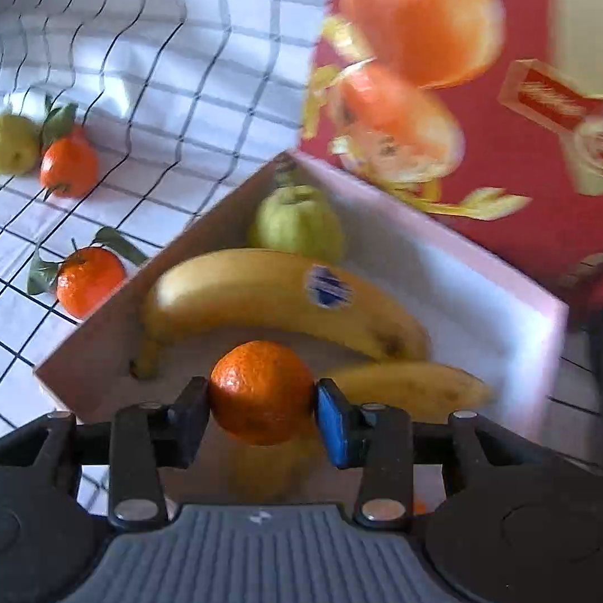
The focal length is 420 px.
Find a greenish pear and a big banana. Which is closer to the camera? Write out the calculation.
Greenish pear: at (297, 224), depth ≈ 21.6 cm
Big banana: at (283, 302), depth ≈ 19.2 cm
Compare the depths: 19.2 < 21.6
Closer to the camera: big banana
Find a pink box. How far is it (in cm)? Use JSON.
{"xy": [530, 353], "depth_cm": 20.4}
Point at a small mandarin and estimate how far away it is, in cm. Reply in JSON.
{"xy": [261, 392], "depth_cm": 12.3}
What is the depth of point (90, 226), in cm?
29.9
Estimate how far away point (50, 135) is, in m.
0.296
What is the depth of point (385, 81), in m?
0.198
